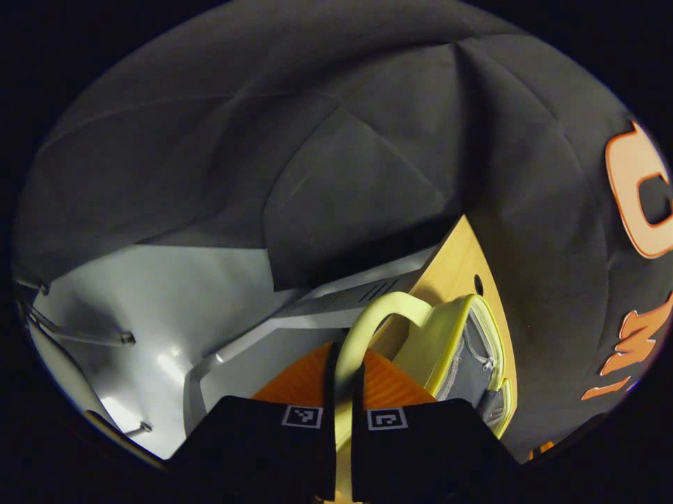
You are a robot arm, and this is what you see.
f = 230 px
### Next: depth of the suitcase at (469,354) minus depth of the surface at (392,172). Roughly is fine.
around -26 cm

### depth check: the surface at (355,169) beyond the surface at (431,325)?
yes

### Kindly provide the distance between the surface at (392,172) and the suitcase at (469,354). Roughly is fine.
around 46 cm

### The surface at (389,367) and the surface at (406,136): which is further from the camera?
the surface at (406,136)

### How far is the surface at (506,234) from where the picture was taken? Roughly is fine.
around 42 cm

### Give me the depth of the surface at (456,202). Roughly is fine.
around 50 cm

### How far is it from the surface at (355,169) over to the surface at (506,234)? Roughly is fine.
around 41 cm

